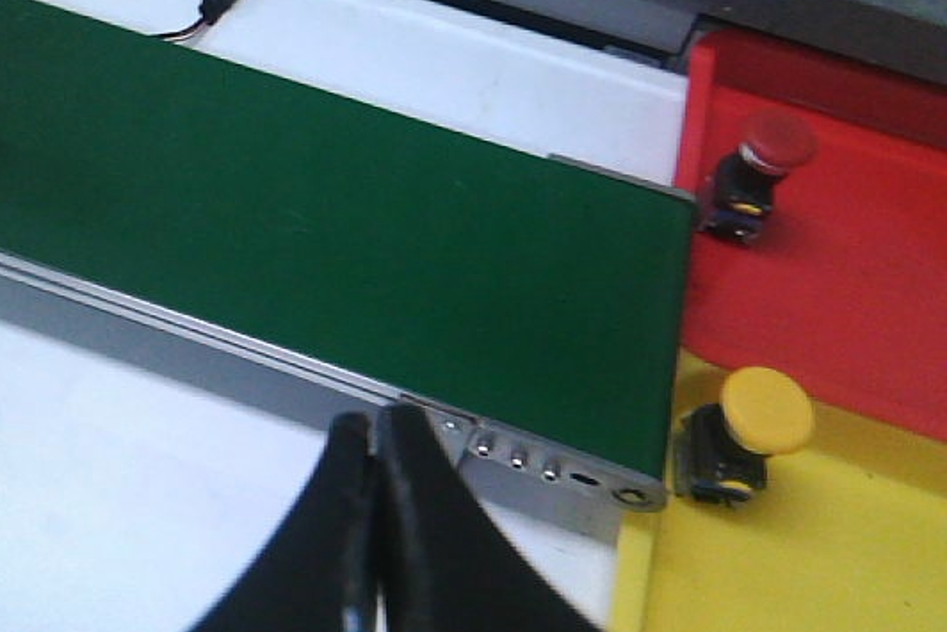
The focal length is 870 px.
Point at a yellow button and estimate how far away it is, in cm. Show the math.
Pixel: (766, 406)
Edge pixels: (758, 368), (779, 453)
Size in pixels = √((779 − 758)² + (453 − 368)²) = 88 px
Real size ≈ 3.6 cm
Distance from the camera = focal length × real size ÷ size in pixels = 870 × 3.6 ÷ 88 = 35.6 cm
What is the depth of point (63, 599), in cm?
36.9
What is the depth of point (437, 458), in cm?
9.7
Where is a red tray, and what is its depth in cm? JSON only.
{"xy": [833, 299], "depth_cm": 48.9}
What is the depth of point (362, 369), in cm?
36.6
